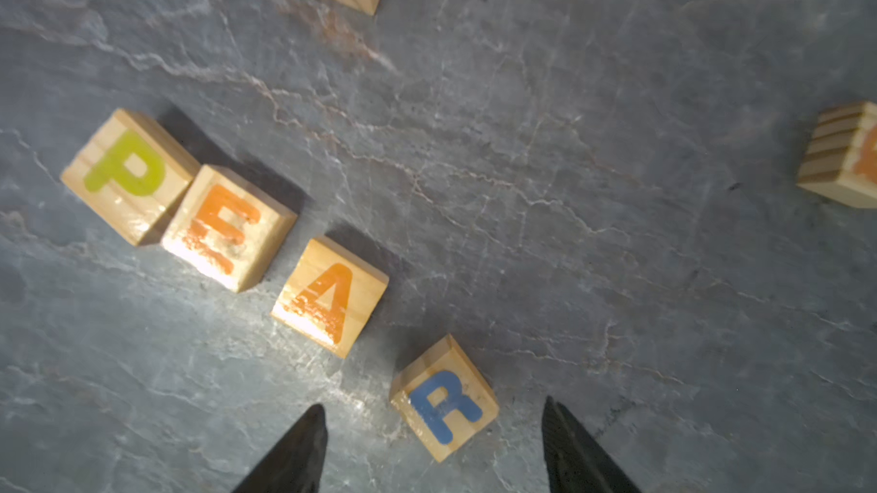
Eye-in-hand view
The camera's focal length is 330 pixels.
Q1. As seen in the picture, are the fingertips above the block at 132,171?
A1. No.

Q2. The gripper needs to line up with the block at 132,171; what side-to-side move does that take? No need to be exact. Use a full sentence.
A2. The horizontal offset in the image from the tool tip to the block at 132,171 is 10 centimetres to the left.

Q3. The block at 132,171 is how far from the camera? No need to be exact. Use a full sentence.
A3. From the lens, the block at 132,171 is about 10 centimetres away.

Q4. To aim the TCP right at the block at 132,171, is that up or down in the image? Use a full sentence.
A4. In image space, the end effector points at the block at 132,171 after moving up.

